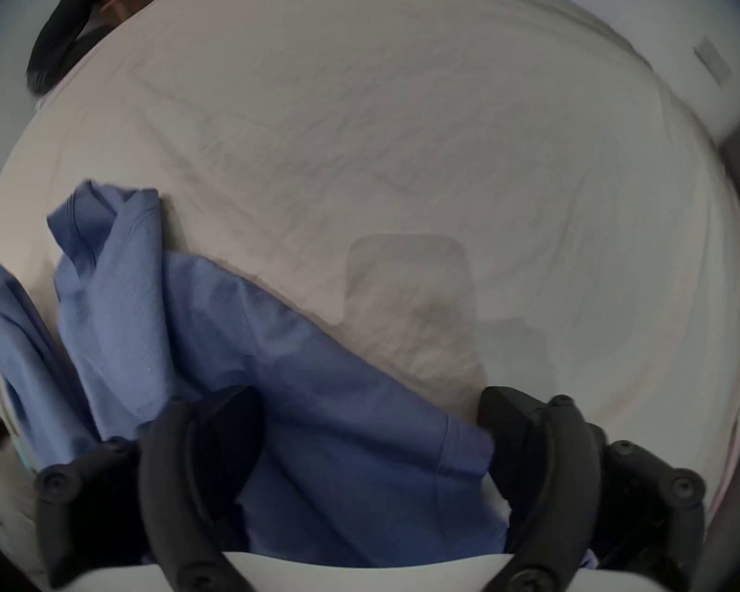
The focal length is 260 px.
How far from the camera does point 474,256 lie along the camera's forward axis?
105mm

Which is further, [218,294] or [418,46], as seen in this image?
[418,46]

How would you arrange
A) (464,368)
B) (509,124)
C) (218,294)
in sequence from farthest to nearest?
(509,124), (464,368), (218,294)

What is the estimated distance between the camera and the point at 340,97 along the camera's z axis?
0.120 m

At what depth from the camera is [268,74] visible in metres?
0.125

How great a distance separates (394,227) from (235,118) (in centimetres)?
11.6

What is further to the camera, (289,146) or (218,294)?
(289,146)

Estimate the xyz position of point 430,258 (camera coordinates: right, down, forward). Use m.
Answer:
(0.024, -0.015, 0.104)

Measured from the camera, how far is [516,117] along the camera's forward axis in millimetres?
123

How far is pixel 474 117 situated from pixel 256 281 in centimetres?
14.5

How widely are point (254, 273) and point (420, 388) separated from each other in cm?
8.0

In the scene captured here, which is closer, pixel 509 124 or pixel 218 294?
pixel 218 294

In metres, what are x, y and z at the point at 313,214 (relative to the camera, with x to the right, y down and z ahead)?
(-0.024, -0.034, 0.107)

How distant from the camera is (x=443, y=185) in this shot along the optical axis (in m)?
0.111

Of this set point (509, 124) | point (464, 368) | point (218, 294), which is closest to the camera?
point (218, 294)

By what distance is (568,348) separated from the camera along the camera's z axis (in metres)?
0.098

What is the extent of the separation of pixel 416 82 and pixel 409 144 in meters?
0.058

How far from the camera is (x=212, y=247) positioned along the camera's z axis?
0.103 m

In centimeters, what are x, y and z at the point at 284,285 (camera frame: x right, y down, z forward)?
(-3.4, -0.4, 10.1)

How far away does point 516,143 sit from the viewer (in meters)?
0.118

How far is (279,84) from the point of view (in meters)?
0.123

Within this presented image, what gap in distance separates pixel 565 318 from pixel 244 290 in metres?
0.131

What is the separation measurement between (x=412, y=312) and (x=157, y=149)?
7.09 inches
